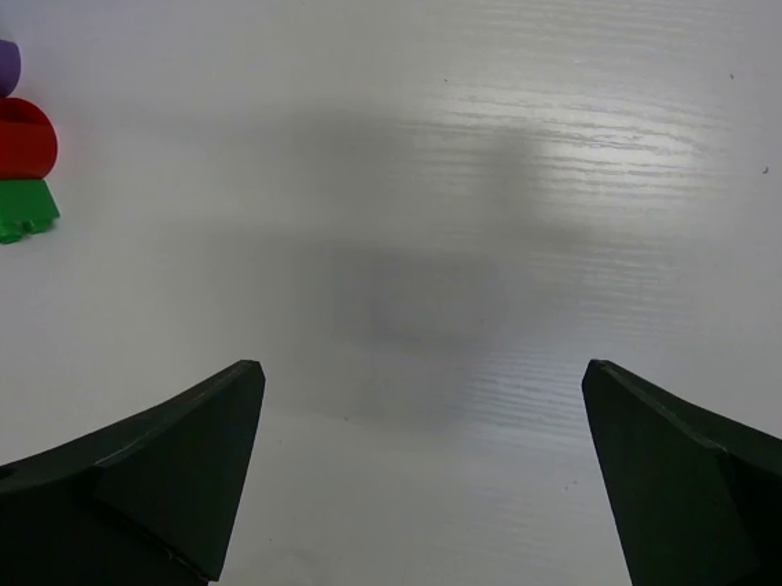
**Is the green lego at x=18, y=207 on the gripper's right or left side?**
Left

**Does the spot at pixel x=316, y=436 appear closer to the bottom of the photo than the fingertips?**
Yes

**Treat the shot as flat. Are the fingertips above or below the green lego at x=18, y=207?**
Below

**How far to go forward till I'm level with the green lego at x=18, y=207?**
106 mm

